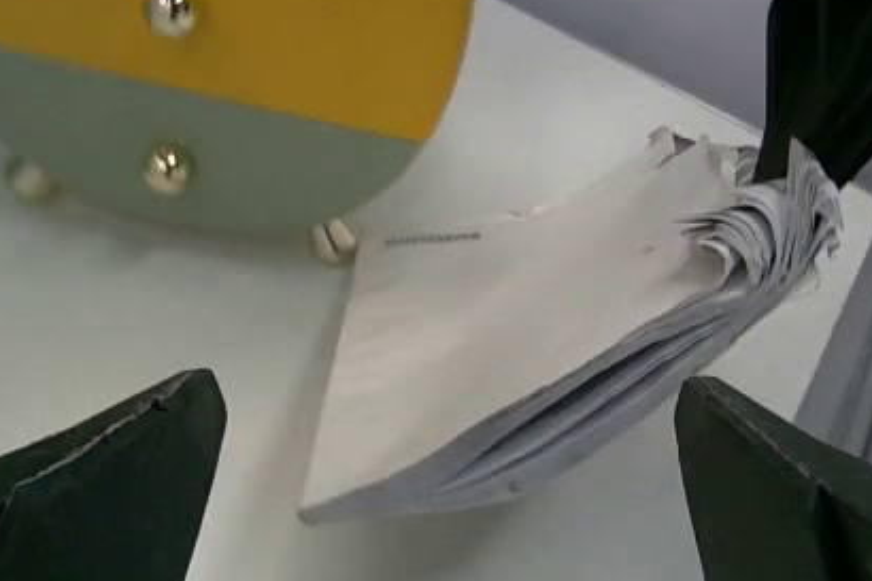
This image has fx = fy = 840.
**Question:** Cutting away the image from the top down, is the small brass knob at pixel (166,173) gone before the smaller knob at pixel (173,15)? Format: JSON
**Answer:** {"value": "no"}

**Question:** To move the smaller knob at pixel (173,15) closer to the middle of the picture, which way would it have to go, left or right? Format: JSON
**Answer:** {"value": "right"}

**Question:** On which side should I place a label so it sits over the small brass knob at pixel (166,173), right or left? Format: JSON
**Answer:** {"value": "left"}

**Question:** Would pushing the small brass knob at pixel (166,173) toward the gripper mean moving it leftward in the camera's view? Format: JSON
**Answer:** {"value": "no"}

**Question:** Cropping away the lower part of the picture bit by bit, which of the smaller knob at pixel (173,15) or the small brass knob at pixel (166,173) is the last to remain? Format: JSON
**Answer:** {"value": "the smaller knob"}

**Question:** Of right or left, which half of the picture lacks the smaller knob at pixel (173,15)? Format: JSON
**Answer:** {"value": "right"}

